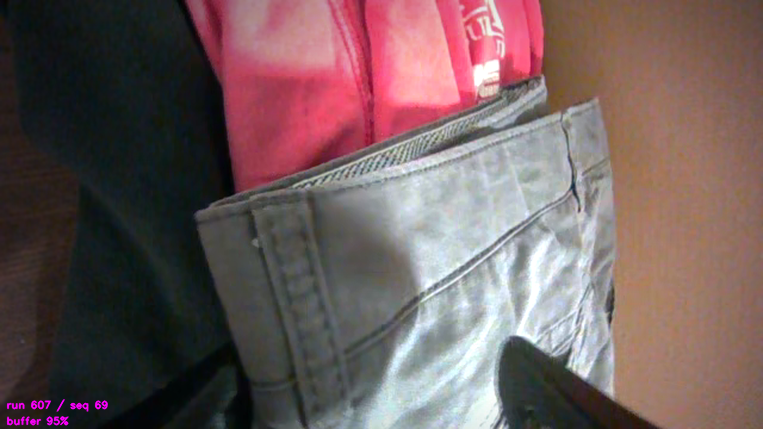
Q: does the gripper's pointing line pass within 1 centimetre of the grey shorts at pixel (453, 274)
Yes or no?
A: no
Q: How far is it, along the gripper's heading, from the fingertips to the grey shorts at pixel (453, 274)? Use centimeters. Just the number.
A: 2.2
